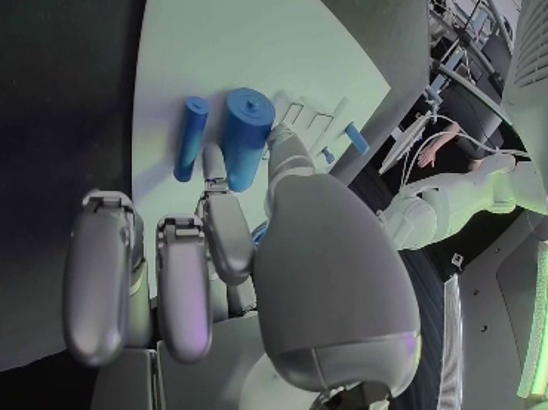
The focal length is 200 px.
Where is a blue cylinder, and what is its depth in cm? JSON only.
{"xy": [196, 110], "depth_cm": 10.4}
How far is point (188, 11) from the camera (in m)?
0.075
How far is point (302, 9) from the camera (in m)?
0.109
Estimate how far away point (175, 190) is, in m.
0.159
